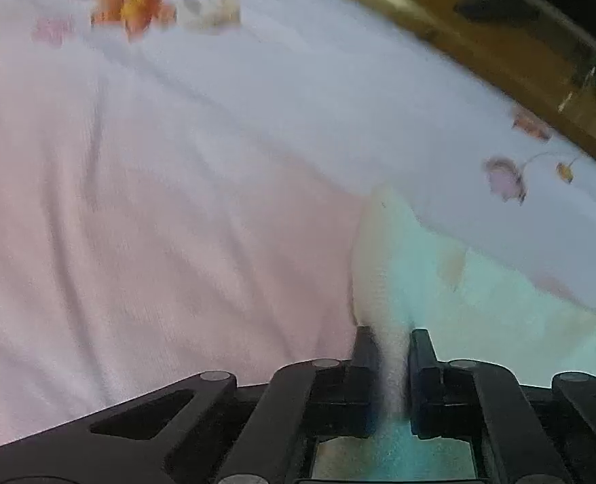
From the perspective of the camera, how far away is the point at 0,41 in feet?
0.576

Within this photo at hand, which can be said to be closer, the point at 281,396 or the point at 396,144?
the point at 281,396

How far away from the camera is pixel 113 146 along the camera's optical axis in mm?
172

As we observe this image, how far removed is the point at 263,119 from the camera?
0.689 ft

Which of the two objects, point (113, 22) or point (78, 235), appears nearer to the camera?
point (78, 235)

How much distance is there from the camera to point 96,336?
0.134 metres

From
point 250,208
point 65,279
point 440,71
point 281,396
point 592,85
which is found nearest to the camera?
point 281,396

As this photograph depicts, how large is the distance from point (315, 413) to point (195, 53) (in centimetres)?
18.0

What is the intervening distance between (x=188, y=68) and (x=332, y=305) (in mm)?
120

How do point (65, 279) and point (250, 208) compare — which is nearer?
point (65, 279)

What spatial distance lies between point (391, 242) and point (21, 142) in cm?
13.9

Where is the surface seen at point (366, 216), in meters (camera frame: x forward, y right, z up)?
(0.199, 0.027, 0.010)

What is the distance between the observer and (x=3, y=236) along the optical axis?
0.137 metres

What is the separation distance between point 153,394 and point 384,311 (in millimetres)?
91

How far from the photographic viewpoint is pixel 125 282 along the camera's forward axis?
0.147 metres

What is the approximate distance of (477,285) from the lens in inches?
7.74

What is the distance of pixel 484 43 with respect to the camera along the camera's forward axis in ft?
1.941

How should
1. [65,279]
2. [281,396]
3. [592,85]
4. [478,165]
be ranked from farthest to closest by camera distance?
[592,85]
[478,165]
[65,279]
[281,396]

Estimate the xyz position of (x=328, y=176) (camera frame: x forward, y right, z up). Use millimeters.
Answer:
(205, 12, 26)

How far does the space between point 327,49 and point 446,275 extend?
14.3 centimetres

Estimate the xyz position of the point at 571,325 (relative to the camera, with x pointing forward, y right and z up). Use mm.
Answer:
(203, 122, -39)

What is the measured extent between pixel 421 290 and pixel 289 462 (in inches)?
4.84

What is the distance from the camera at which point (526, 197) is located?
258mm
